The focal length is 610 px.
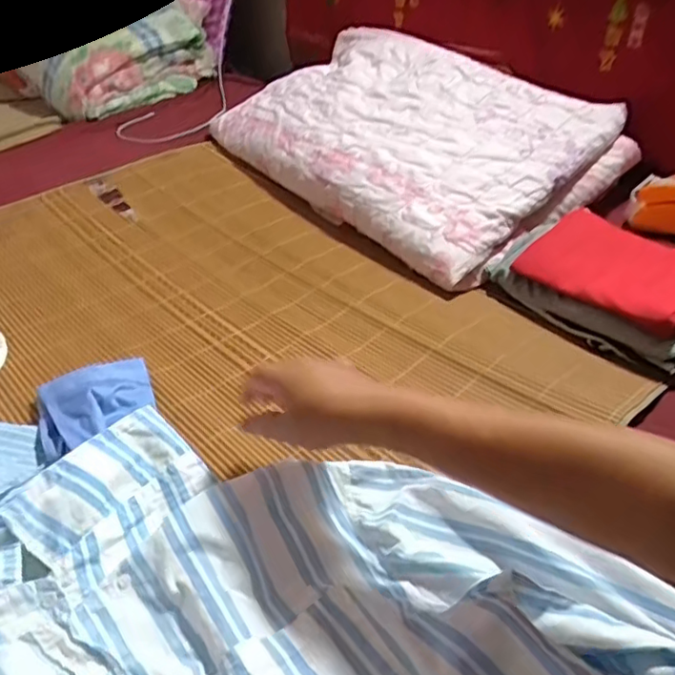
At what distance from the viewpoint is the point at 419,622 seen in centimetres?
42.7

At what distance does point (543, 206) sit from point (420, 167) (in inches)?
7.57

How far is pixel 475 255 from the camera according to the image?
83.7 centimetres

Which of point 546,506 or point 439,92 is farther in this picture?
point 439,92

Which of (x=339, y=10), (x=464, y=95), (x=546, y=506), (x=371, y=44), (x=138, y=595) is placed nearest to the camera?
(x=546, y=506)

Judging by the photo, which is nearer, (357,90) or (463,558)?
(463,558)

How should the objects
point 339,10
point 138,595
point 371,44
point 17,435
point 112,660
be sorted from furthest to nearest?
point 339,10, point 371,44, point 17,435, point 138,595, point 112,660

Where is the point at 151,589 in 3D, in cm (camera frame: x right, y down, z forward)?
(-14.3, 19.3, 46.8)

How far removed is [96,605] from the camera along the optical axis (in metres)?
0.459

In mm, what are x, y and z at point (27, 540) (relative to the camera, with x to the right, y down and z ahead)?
(-239, 156, 470)

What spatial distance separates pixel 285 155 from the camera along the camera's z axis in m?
1.055

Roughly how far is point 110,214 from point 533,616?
2.911ft

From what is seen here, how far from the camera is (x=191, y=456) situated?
0.559m

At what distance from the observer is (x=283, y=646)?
428 mm

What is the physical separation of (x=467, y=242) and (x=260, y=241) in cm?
32.6

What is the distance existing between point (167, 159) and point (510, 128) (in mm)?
632

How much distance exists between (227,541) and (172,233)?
64.0 cm

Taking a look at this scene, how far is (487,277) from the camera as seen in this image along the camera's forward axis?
835mm

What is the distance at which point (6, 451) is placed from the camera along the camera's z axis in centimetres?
56.1

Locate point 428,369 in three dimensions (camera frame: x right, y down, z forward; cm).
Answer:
(10.5, 3.7, 70.5)

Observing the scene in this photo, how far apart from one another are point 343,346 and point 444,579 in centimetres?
34.3

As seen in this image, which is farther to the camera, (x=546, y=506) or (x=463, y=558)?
(x=463, y=558)

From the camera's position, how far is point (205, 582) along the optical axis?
454 millimetres
